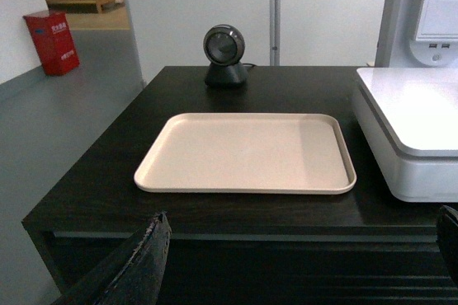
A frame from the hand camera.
Input: The beige tray on the left side of the tool? Reply YES or NO.
Output: YES.
Input: Would the white boxy scale near (427, 166) remain out ahead of the end effector after it moves 10 centimeters forward? Reply YES or NO.
Output: YES.
Input: which way to nudge the arm for the white boxy scale near (427, 166), left or right
Output: Right.
